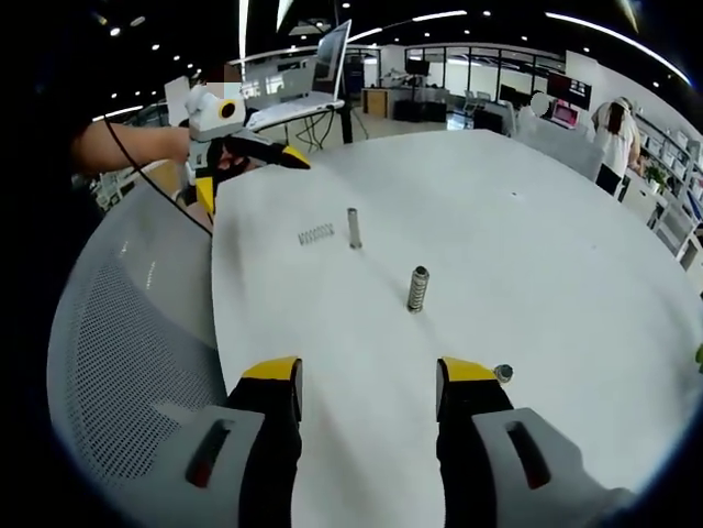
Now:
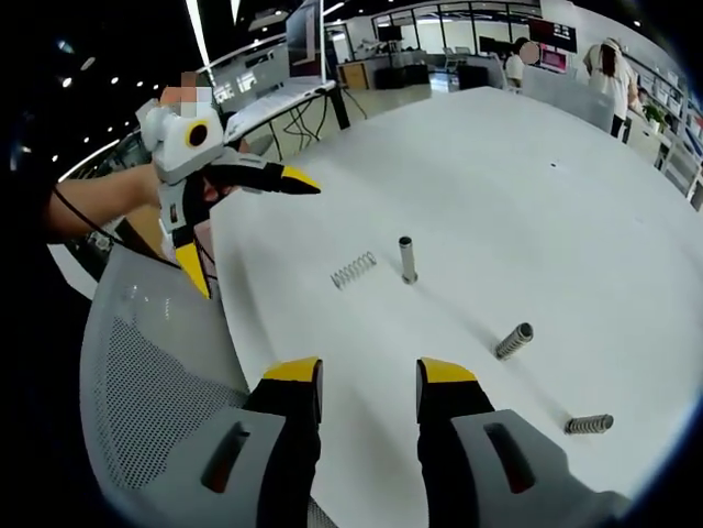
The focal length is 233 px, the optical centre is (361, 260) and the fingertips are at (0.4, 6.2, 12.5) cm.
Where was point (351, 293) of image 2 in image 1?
[309, 249]
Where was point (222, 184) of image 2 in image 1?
[236, 154]
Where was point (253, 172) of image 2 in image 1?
[261, 146]
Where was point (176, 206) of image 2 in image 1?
[202, 155]
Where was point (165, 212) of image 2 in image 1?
[192, 158]
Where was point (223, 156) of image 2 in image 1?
[241, 132]
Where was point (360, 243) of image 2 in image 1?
[325, 215]
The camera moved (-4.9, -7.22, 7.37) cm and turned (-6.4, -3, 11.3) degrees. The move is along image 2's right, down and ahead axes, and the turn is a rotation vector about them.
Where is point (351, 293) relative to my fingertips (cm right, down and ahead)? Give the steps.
Same point in image 1: (309, 249)
Lens distortion: small
With the camera's turn undone = (309, 249) rotated by (6.4, 3, -11.3) degrees = (317, 232)
Disparity in y = 232 − 293 = -61 px
Pixels from centre = 232 − 260 = -28 px
Depth = (focal length × move down − pixels from centre × move ahead) ÷ disparity = (233 × (-7.22) − (-28) × 7.37) ÷ (-61) = (-1682.26 − (-206.36)) ÷ (-61) = -1475.9 ÷ (-61) = 24.2 cm
Right of the camera = (x − centre x) × depth ÷ focal length = (351 − 361) × 24.2 ÷ 233 = -1.0 cm
Down from the camera = (y − centre y) × depth ÷ focal length = (293 − 260) × 24.2 ÷ 233 = 3.4 cm
From the fingertips = (right, down, depth) − fingertips = (-1.0, 3.4, 24.2) − (0.4, 6.2, 12.5) = (-1.4, -2.8, 11.7) cm
Between the fingers? no
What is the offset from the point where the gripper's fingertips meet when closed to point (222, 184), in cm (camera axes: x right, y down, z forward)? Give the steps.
Same point in image 1: (236, 154)
Lens distortion: too large to triangulate
Estimated depth ≈ 22.3 cm
Right of the camera ≈ -16.0 cm
Down from the camera ≈ -8.7 cm
From the fingertips = (right, down, depth) − fingertips = (-16.0, -8.7, 22.3) − (0.4, 6.2, 12.5) = (-16.4, -14.9, 9.8) cm
Between the fingers? no
